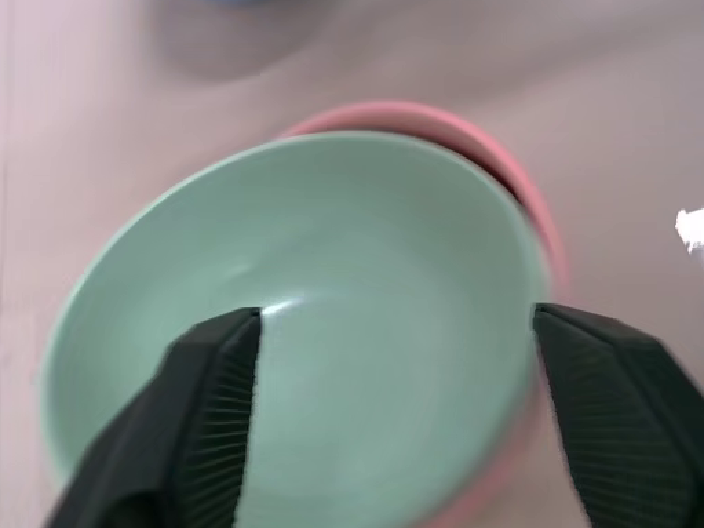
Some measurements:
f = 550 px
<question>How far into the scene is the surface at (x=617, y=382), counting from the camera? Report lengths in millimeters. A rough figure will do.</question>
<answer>72</answer>
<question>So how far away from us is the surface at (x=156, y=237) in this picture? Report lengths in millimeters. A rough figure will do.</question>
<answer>183</answer>
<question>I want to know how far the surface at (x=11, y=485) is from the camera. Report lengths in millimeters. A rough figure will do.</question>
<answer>266</answer>
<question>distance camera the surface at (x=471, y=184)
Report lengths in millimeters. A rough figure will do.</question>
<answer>147</answer>
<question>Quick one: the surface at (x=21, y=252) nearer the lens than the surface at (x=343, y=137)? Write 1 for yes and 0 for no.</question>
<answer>0</answer>
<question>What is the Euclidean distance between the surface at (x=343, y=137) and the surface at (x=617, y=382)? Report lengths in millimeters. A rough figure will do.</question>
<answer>118</answer>
